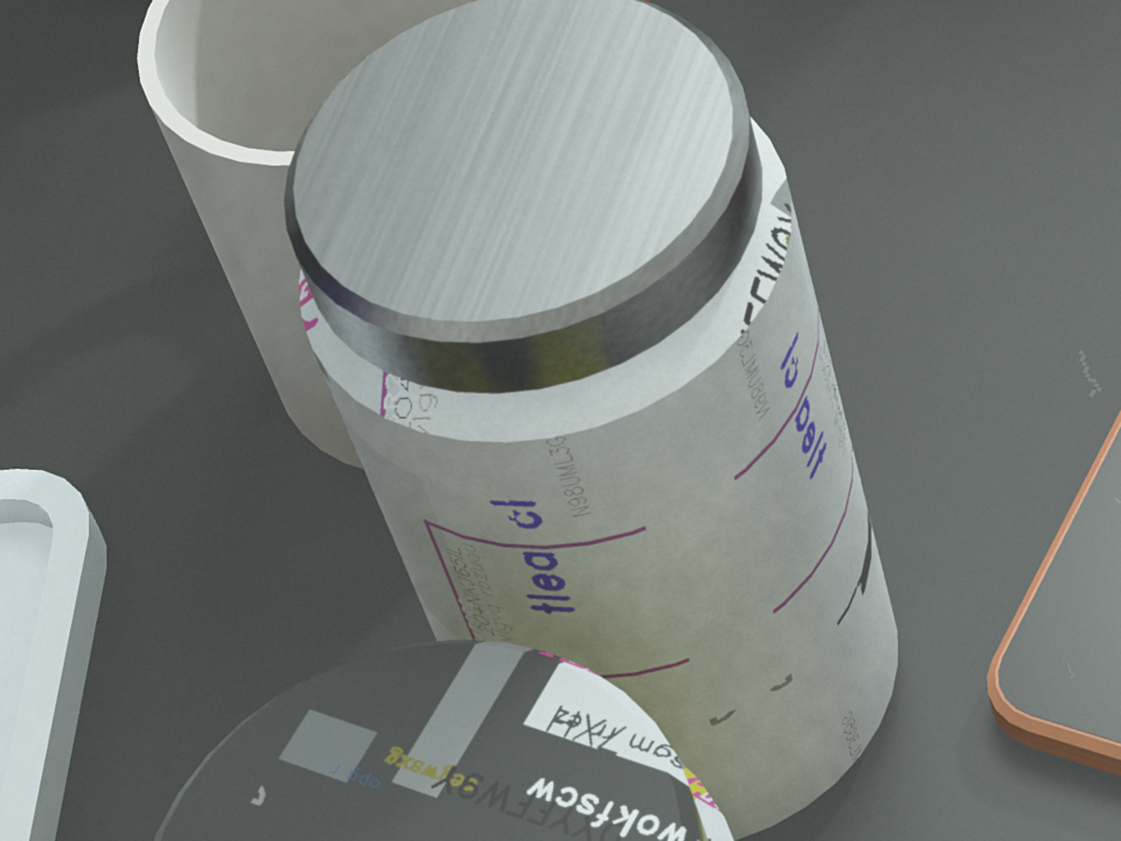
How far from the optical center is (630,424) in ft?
1.522

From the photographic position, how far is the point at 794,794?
0.541 m

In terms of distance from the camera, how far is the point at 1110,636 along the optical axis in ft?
1.803

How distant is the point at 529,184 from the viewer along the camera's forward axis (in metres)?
0.466

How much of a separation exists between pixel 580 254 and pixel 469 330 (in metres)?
0.018

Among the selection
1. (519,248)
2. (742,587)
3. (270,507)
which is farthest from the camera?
(270,507)

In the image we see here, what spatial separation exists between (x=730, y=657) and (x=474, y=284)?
0.084m

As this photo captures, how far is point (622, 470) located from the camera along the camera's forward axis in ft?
1.543

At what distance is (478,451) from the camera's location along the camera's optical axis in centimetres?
46.7

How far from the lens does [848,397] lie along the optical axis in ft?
1.980

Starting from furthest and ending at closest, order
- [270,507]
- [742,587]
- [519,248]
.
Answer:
1. [270,507]
2. [742,587]
3. [519,248]

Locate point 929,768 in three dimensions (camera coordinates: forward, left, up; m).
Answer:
(0.551, -0.060, -0.057)

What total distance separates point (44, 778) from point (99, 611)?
42 mm

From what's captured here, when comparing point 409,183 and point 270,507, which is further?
point 270,507

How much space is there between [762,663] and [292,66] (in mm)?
165

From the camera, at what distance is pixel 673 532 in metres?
0.483

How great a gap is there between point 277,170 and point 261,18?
62mm

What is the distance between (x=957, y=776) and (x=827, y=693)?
33 millimetres

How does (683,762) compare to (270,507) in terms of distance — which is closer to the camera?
(683,762)

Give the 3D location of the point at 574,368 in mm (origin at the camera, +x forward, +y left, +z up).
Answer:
(457, -2, 7)

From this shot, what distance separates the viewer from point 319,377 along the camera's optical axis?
599 mm

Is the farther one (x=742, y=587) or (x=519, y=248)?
(x=742, y=587)

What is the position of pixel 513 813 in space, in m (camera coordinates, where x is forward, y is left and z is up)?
(0.448, 0.006, -0.052)
